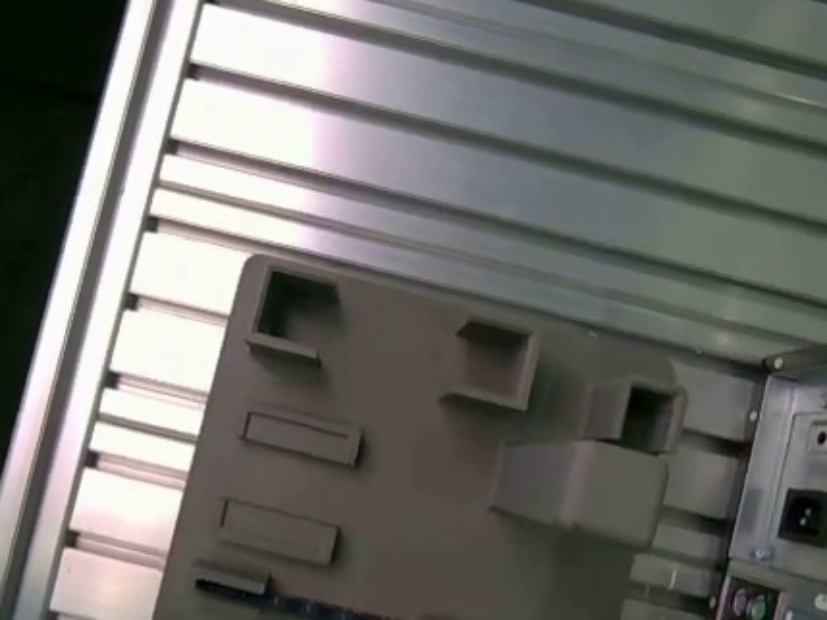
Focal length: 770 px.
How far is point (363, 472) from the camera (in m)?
0.366
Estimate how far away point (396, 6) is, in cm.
38.1
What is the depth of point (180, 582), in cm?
36.2
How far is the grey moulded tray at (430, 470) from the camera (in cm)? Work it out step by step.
Actual span ≈ 21.5 cm
Edges: (196, 458), (629, 563)
Span in pixels = sqrt((629 - 196)^2 + (563 - 458)^2) = 446 px
Depth = focal length * actual span / span in pixels = 770 * 21.5 / 446 = 37.1 cm
